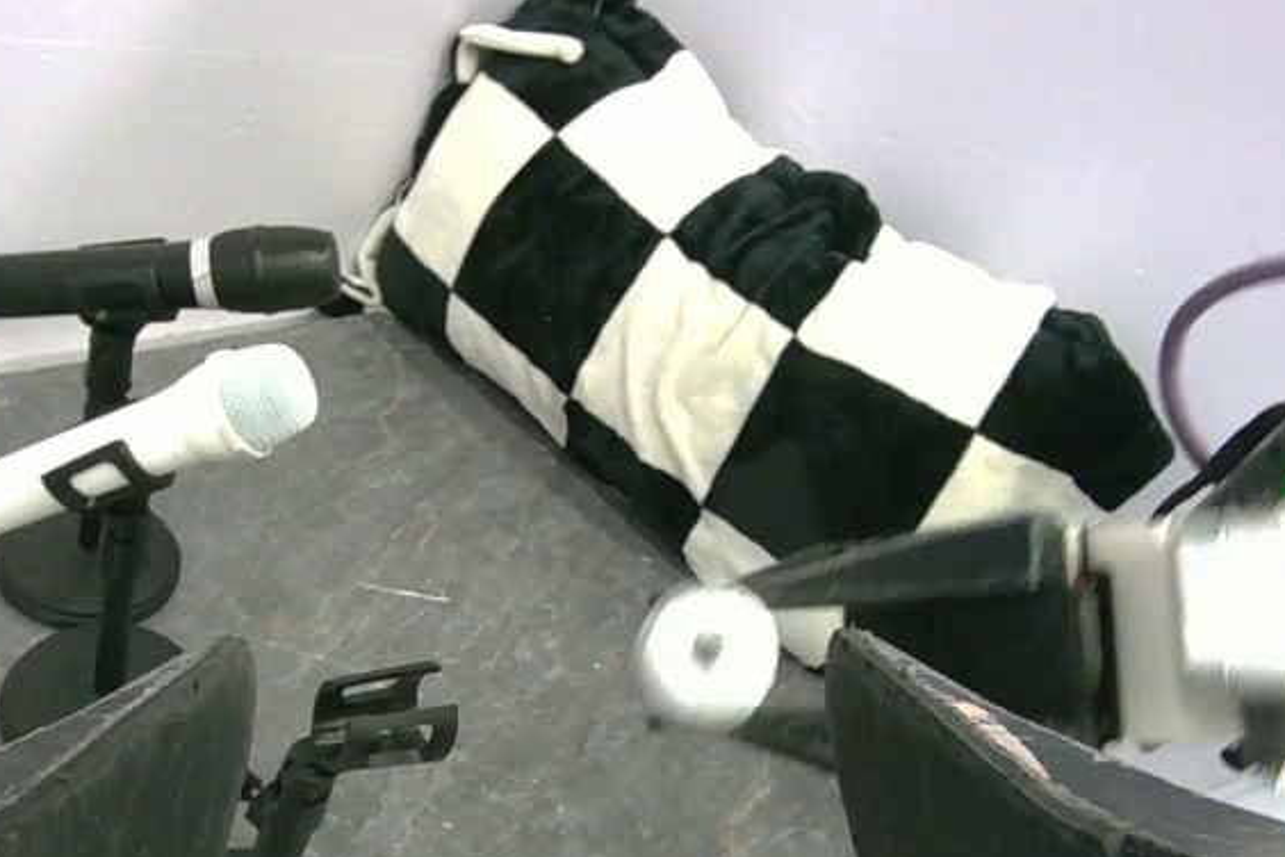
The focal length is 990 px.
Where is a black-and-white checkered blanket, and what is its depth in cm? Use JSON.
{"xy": [819, 388], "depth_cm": 71.5}
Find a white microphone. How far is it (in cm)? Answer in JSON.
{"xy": [233, 409], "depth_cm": 41.9}
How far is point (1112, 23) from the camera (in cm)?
68.2
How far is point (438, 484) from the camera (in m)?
0.831
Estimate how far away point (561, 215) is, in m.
0.809
